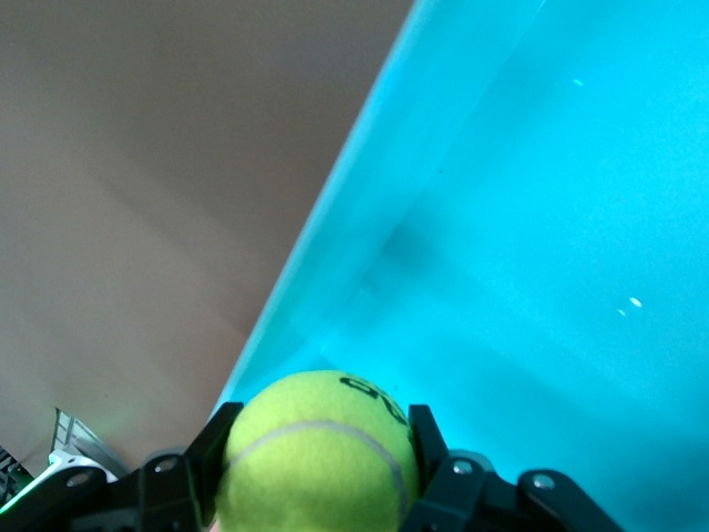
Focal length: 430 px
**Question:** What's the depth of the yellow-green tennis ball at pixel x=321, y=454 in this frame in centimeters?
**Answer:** About 12.1 cm.

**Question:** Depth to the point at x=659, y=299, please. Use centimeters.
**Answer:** About 19.8 cm.

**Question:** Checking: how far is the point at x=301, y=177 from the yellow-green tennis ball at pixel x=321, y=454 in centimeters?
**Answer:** About 16.4 cm.

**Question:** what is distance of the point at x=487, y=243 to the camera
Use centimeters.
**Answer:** About 21.9 cm.

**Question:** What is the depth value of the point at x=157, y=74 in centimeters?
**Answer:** About 25.5 cm.

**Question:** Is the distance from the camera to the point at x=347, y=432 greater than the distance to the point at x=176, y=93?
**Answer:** Nope.

